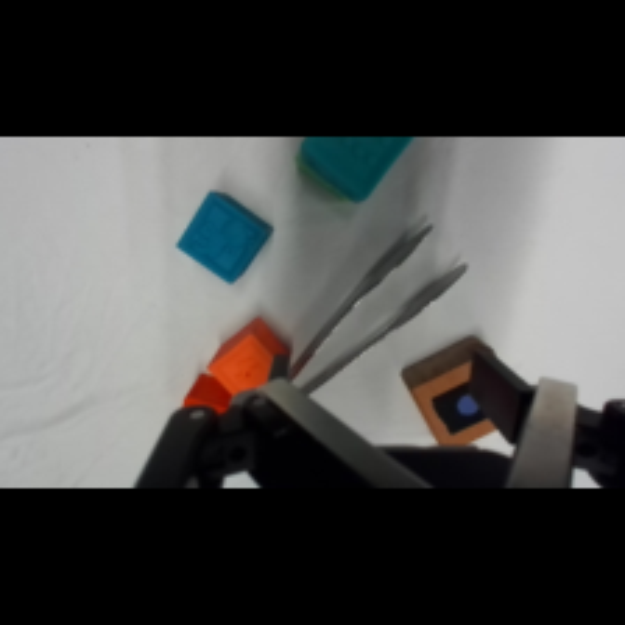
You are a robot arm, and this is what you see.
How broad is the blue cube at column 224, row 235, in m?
approx. 0.058 meters
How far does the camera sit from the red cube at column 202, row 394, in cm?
approx. 32.8 centimeters
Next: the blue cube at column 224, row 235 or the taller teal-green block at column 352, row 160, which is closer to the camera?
the taller teal-green block
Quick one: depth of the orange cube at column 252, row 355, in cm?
approx. 30.9 centimeters
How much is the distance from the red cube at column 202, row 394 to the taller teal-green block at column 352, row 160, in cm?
approx. 24.8 centimeters
